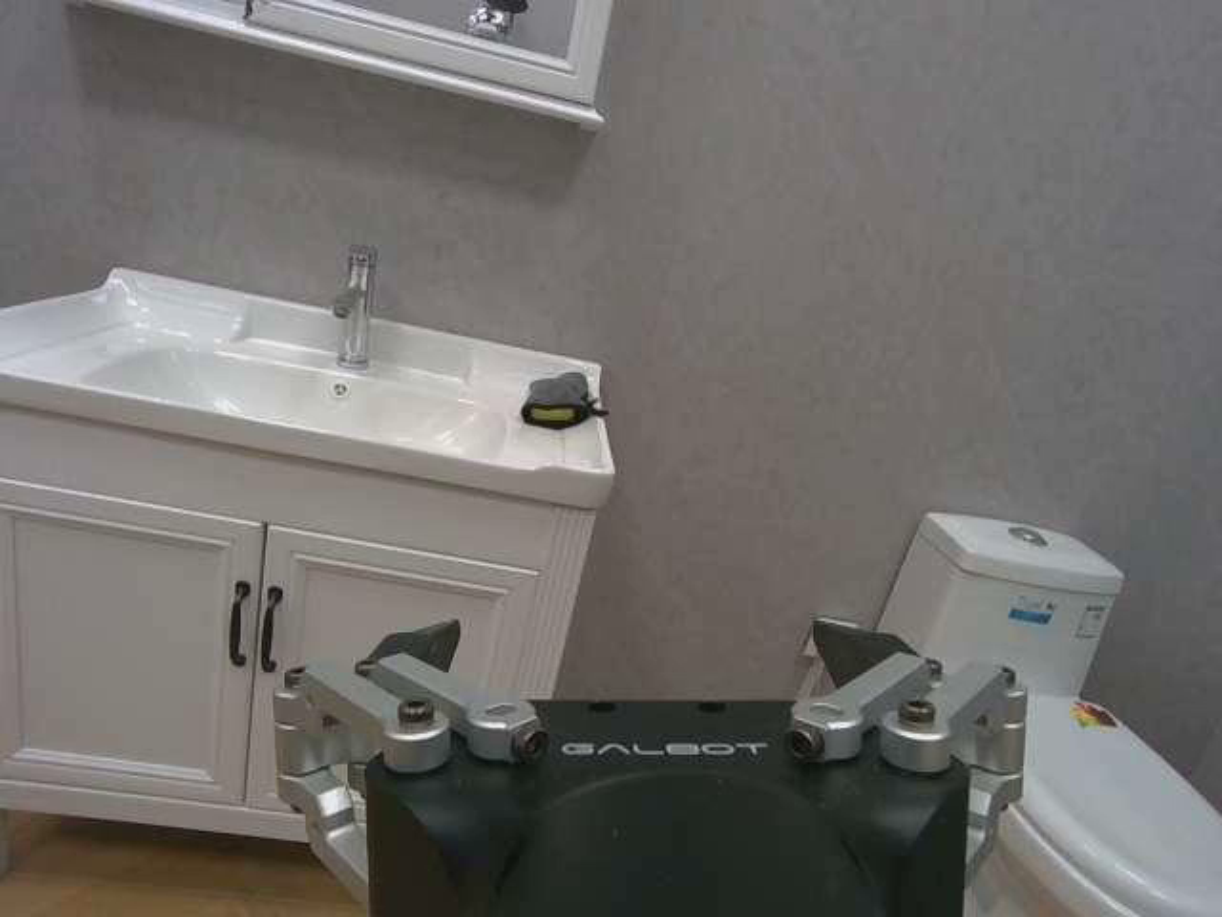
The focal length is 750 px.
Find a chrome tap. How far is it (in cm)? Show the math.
Location: (354, 304)
Edge pixels: (346, 366), (359, 245)
Apparent span = √((359 − 346)² + (366 − 245)²) = 122 px
Real span ≈ 19.3 cm
Distance = focal length × real span ÷ apparent span = 750 × 19.3 ÷ 122 = 118.6 cm
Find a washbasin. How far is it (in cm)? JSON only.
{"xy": [167, 354], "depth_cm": 107.6}
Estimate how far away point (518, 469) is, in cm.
85.2
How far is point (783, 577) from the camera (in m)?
1.453
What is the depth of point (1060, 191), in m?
1.235
